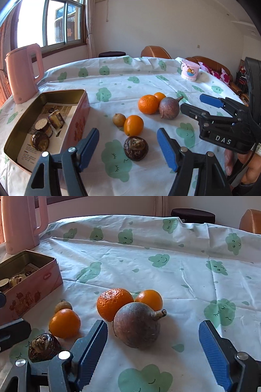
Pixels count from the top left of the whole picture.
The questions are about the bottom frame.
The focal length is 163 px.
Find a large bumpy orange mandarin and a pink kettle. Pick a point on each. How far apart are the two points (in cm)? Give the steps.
Large bumpy orange mandarin: at (114, 303), depth ≈ 18.0 cm
Pink kettle: at (23, 220), depth ≈ 36.2 cm
Gap in the image plane ≈ 41.5 cm
Depth gap = 36.2 − 18.0 = 18.2 cm
Straight-line distance = √(gap in the image plane² + depth gap²) = √(41.5² + 18.2²) = 45.3 cm
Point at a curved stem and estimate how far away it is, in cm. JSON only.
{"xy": [160, 314], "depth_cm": 14.7}
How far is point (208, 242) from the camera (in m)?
0.382
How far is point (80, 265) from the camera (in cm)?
32.1
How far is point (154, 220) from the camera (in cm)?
43.1
